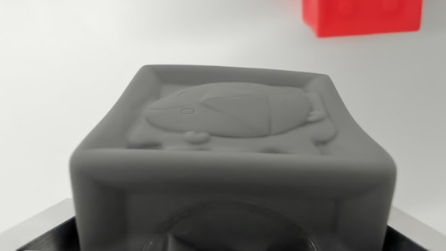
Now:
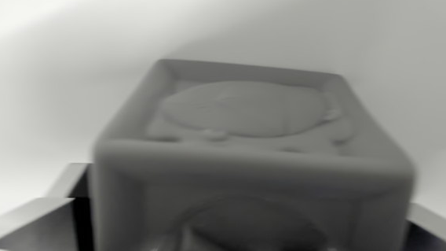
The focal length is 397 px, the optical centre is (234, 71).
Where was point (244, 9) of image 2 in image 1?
[76, 86]
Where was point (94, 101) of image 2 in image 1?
[13, 115]
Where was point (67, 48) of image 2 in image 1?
[3, 93]
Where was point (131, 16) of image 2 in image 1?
[30, 84]
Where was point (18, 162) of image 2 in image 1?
out of view
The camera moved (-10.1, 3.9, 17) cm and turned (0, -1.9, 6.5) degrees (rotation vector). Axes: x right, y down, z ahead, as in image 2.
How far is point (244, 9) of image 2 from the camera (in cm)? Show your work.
In image 1: (76, 86)
Lens distortion: small
With the camera's turn undone = (76, 86) rotated by (0, 1.9, -6.5) degrees = (94, 103)
Parallax in x = 94 - 244 = -150 px
Pixels from centre = 94 - 234 = -140 px
Depth = (focal length · move right - pixels from centre · move ahead) / parallax = (397 · (-10.1) - (-140) · 17) / (-150) = (-4009.7 - (-2380)) / (-150) = -1629.7 / (-150) = 10.9 cm
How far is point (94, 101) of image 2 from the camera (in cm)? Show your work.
In image 1: (13, 115)
Lens distortion: small
With the camera's turn undone = (13, 115) rotated by (0, 1.9, -6.5) degrees = (36, 138)
Parallax in x = 36 - 94 = -58 px
Pixels from centre = 36 - 234 = -198 px
Depth = (focal length · move right - pixels from centre · move ahead) / parallax = (397 · (-10.1) - (-198) · 17) / (-58) = (-4009.7 - (-3366)) / (-58) = -643.7 / (-58) = 11.1 cm
